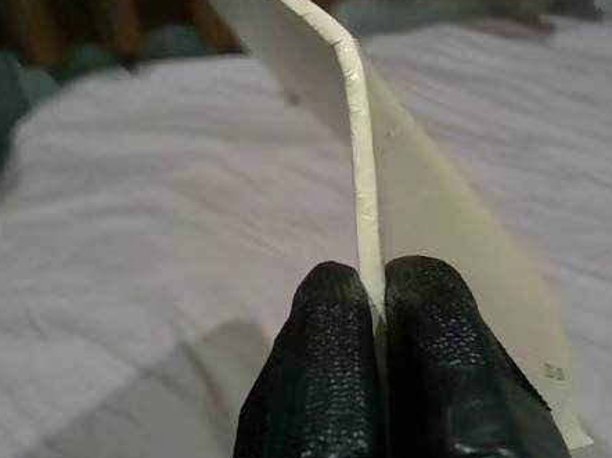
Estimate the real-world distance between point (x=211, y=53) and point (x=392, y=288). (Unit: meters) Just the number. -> 0.901
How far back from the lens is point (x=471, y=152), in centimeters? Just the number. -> 66.4
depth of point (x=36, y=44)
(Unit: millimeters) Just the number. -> 836
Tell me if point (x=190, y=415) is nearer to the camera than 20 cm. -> no
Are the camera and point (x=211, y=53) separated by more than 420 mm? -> yes
